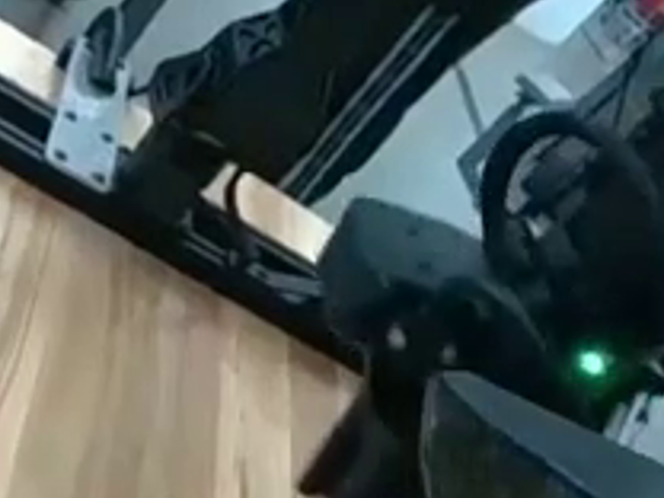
Camera-to-spot at pixel (247, 266) range (mm)? -> 742
Estimate depth: the spot at pixel (193, 228). Report lengths in mm. -> 731
Find the depth of the spot at pixel (20, 97). Report lengths in mm. -> 702
How far is the spot at pixel (333, 378) from me, looking through this camera (mm)? -> 759
Please give distance of the spot at pixel (205, 477) from the spot at pixel (247, 266). Report lengths in mm. -> 192
dist the spot at pixel (14, 349) to the spot at pixel (20, 97) (mm)? -> 226
From the camera, how far is the spot at pixel (27, 244) (mm)? -> 626
